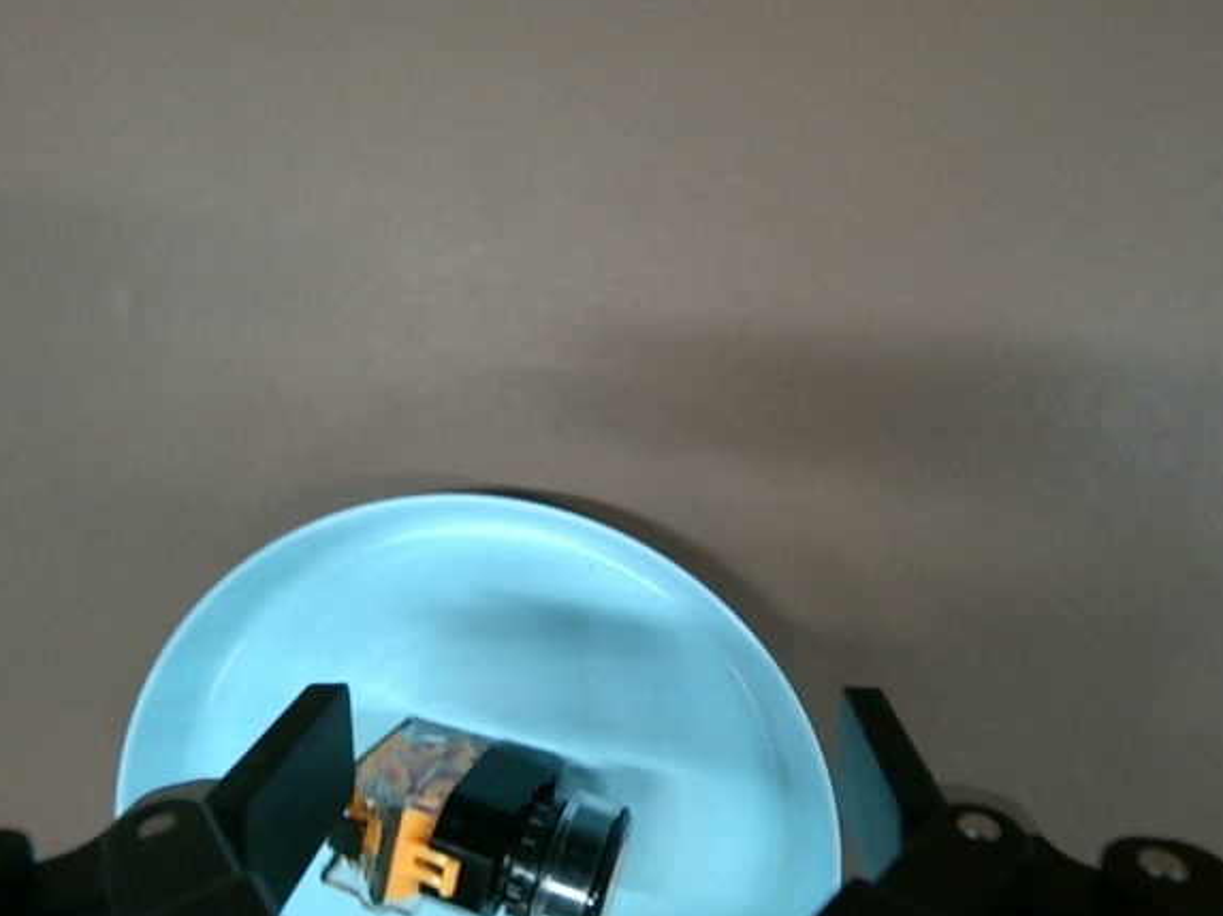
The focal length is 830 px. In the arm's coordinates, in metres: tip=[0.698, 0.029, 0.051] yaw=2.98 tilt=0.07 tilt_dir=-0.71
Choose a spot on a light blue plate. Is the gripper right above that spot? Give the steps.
Light blue plate: at (491, 590)
Where the gripper would land: (617, 654)
Gap right in the image ~ -0.032 m
Gap up in the image ~ 0.017 m
Image right, in the arm's axes = (cos(yaw), sin(yaw)) = (cos(2.98), sin(2.98)) = (-0.987, 0.161)
Image up, in the arm's axes = (-sin(yaw), cos(yaw)) = (-0.161, -0.987)
Move = gap right * image right + gap up * image up = -0.032 * (-0.987, 0.161) + 0.017 * (-0.161, -0.987) = (0.029, -0.022) m
Goal = tip + move = (0.698, 0.029) + (0.029, -0.022) = (0.727, 0.007) m
Distance to move = sqrt(0.029**2 + (-0.022)**2) = 0.036 m
Lined up (within 0.02 m)? 0.036 >= 0.02, so no
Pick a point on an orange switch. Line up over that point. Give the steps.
Orange switch: at (479, 846)
Where the gripper would land: (617, 654)
Gap right in the image ~ -0.030 m
Gap up in the image ~ -0.035 m
Image right, in the arm's axes = (cos(yaw), sin(yaw)) = (cos(2.98), sin(2.98)) = (-0.987, 0.161)
Image up, in the arm's axes = (-sin(yaw), cos(yaw)) = (-0.161, -0.987)
Move = gap right * image right + gap up * image up = -0.030 * (-0.987, 0.161) + (-0.035) * (-0.161, -0.987) = (0.035, 0.030) m
Goal = tip + move = (0.698, 0.029) + (0.035, 0.030) = (0.733, 0.059) m
Distance to move = sqrt(0.035**2 + 0.030**2) = 0.046 m
Lined up already (within 0.02 m)? 0.046 >= 0.02, so no
